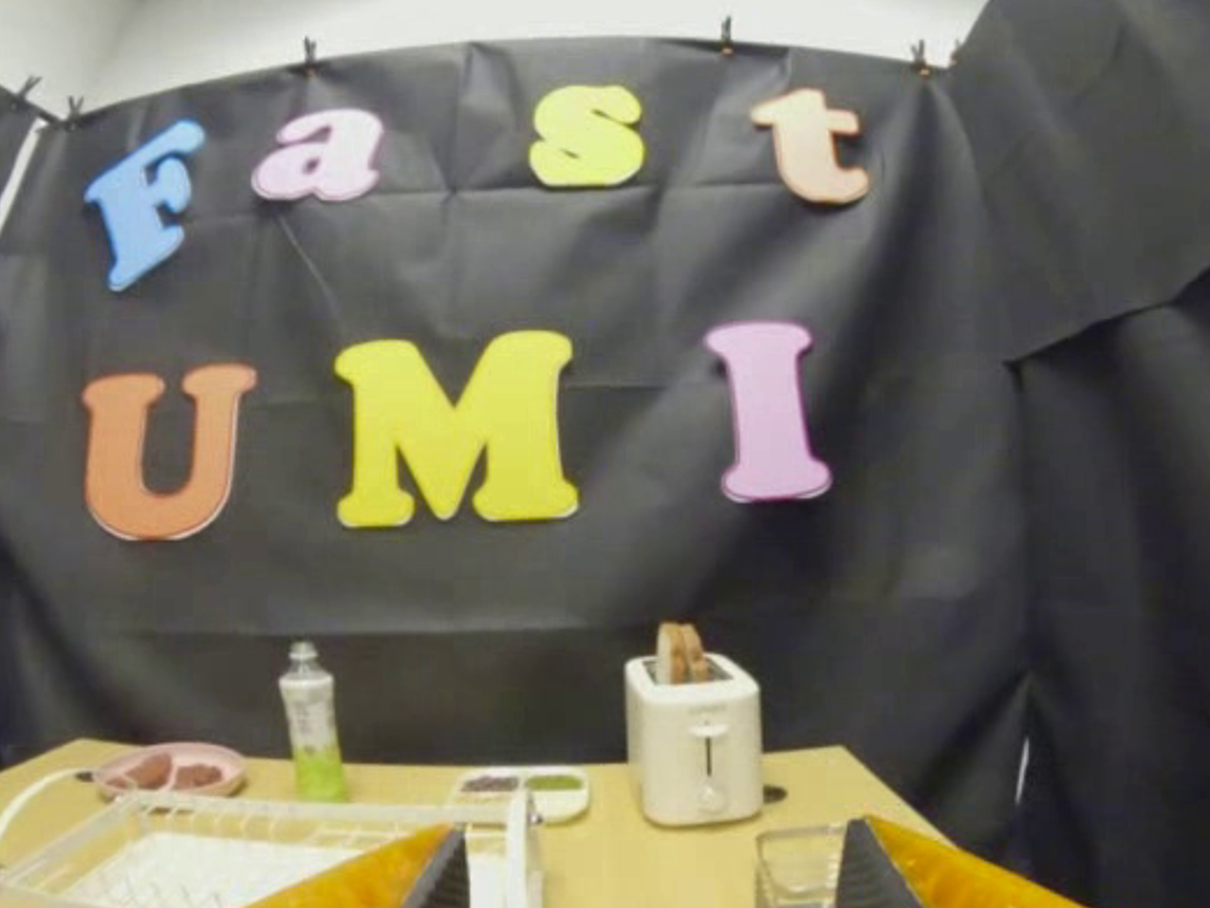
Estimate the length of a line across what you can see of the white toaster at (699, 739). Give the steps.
Actual size ≈ 13.1 cm
Edges: (629, 742), (759, 737)
Size in pixels = √((759 − 629)² + (742 − 737)²) = 130 px
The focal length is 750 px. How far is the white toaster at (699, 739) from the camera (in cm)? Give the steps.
Distance from the camera = focal length × actual size / size in pixels = 750 × 13.1 / 130 = 75.6 cm
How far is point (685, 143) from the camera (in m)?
1.155
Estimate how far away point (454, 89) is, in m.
1.089
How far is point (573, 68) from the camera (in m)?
1.127
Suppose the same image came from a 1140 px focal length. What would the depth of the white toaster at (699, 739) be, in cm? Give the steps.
Distance from the camera = focal length × actual size / size in pixels = 1140 × 13.1 / 130 = 114.9 cm
